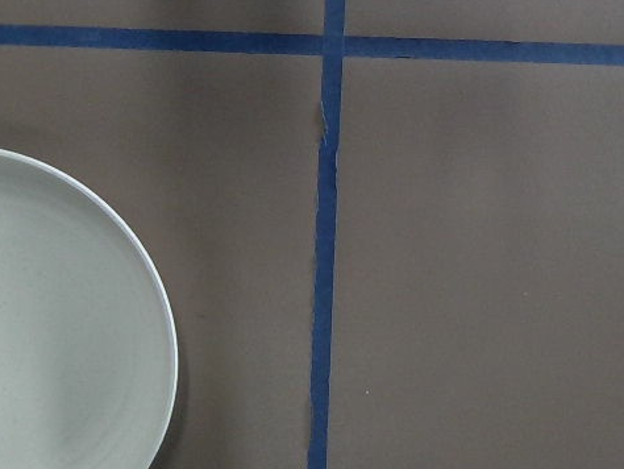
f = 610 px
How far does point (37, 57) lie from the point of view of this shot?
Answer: About 11.8 inches
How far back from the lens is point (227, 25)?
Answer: About 11.6 inches
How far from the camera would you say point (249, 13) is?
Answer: About 11.6 inches
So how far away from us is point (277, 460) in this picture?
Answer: About 12.9 inches
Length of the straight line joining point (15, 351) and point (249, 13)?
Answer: About 8.3 inches
